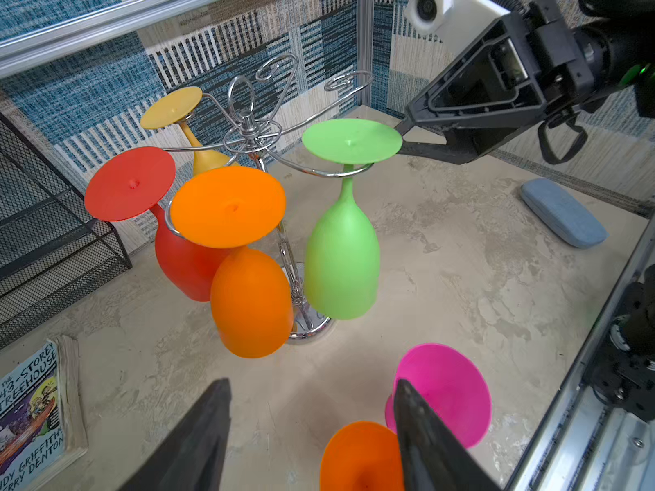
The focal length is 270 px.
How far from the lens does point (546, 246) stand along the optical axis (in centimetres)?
53.6

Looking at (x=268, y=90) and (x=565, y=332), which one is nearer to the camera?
(x=565, y=332)

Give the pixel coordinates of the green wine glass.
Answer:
(342, 260)

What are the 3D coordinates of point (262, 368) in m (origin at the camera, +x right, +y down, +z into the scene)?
(-0.107, 0.185, 0.445)

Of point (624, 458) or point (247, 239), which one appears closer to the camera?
point (247, 239)

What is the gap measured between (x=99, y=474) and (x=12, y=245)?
38.2cm

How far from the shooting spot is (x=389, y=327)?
46.8cm

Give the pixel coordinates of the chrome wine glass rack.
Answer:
(249, 127)

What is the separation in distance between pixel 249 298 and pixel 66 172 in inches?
19.17

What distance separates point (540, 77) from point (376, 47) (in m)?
0.728

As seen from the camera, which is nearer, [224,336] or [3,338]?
[224,336]

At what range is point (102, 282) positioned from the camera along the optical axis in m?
0.564

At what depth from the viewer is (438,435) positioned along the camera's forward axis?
73 millimetres

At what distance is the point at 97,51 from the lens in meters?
0.411

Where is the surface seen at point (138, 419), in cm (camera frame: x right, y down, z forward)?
(-29.3, 25.2, 41.4)

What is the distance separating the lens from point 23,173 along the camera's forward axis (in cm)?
40.2

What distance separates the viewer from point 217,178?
191 millimetres

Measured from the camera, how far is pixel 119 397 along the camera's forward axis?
1.422ft

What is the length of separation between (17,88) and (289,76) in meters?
0.515
